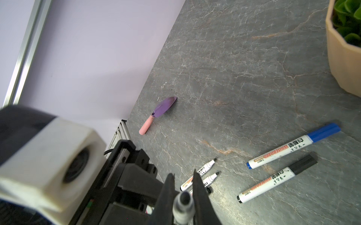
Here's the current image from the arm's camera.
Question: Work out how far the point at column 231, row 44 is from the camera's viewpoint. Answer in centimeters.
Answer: 34.2 centimeters.

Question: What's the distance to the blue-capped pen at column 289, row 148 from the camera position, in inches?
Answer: 8.0 inches.

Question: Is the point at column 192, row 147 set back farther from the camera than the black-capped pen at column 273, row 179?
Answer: Yes.

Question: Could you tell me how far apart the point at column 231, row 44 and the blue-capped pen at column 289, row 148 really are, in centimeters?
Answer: 26.4 centimeters.

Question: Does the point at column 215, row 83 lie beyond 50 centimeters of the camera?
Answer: No.

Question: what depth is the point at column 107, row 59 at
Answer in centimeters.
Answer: 53.4 centimeters.

